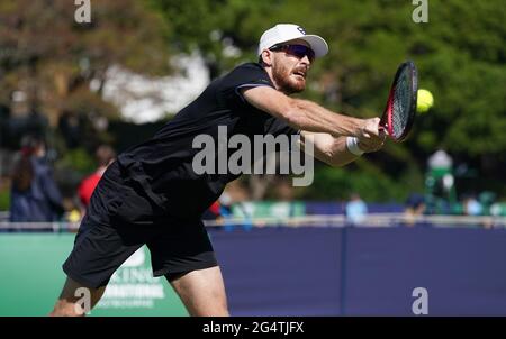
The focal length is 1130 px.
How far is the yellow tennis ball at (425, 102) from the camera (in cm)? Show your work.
Opposite edges: (424, 88), (424, 112)
Real size: about 12.3 cm
Size in pixels = 112 - 88 = 24 px
Depth = focal length * real size / size in pixels = 1130 * 12.3 / 24 = 579.1 cm
